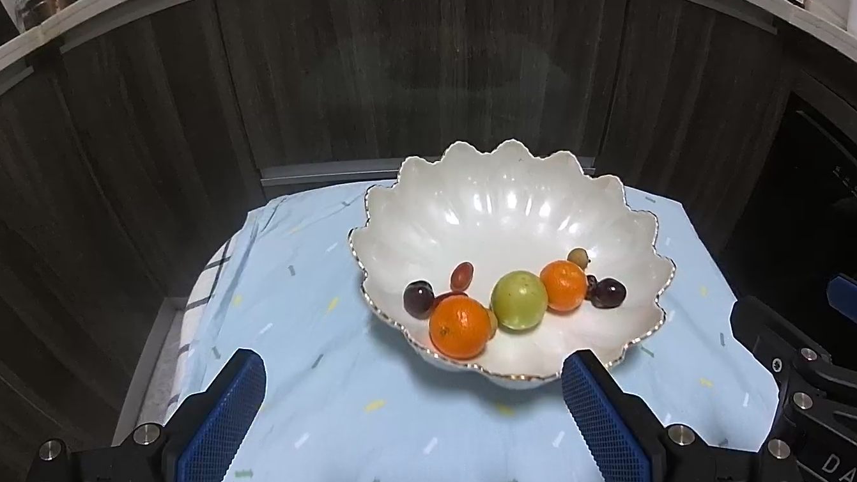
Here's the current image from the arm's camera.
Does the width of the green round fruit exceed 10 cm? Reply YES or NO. NO
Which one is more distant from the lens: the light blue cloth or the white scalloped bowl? The white scalloped bowl
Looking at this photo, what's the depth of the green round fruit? Roughly 30.5 cm
